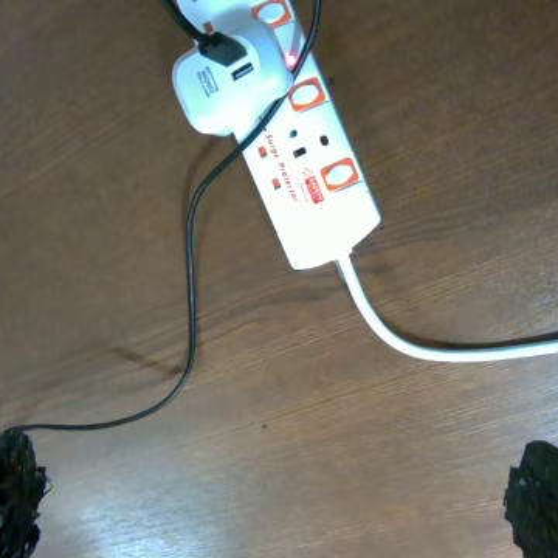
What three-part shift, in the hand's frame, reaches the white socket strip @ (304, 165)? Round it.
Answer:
0.01 meters right, 0.00 meters up and 0.25 meters forward in the gripper frame.
